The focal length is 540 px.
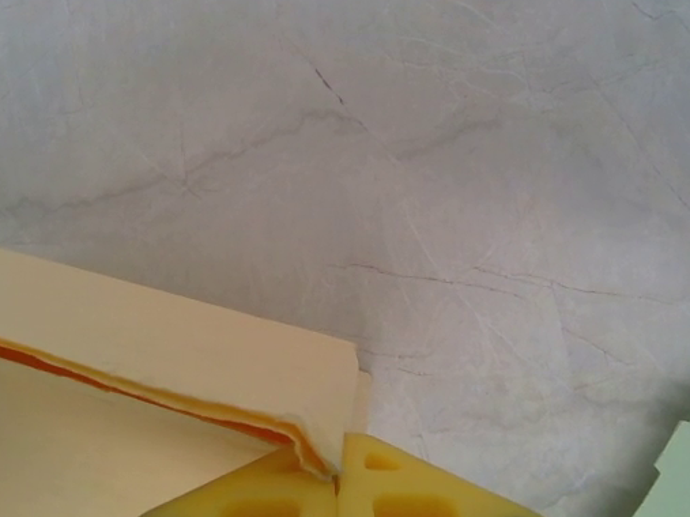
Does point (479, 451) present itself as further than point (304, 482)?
Yes

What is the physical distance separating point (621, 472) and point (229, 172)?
0.188 meters

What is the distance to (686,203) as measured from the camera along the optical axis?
7.90 inches

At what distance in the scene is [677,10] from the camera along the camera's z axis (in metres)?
0.202

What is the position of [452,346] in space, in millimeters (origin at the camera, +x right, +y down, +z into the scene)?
(41, 34, 205)

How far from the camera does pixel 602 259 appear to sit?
0.202m

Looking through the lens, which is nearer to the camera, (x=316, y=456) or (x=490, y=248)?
(x=316, y=456)

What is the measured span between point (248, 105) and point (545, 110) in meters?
0.114

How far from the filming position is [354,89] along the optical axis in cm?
20.9

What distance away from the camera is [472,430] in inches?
8.04

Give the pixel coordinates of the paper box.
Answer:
(101,329)

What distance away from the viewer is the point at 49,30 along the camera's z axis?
0.715ft

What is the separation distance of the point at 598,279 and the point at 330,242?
0.102m

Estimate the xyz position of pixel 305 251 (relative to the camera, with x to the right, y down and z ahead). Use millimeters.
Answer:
(-16, -3, 210)

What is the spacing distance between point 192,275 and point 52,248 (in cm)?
6.1

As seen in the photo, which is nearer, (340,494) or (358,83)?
(340,494)

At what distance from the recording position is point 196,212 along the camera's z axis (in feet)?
0.697

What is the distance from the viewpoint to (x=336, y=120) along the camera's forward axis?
21.0 centimetres
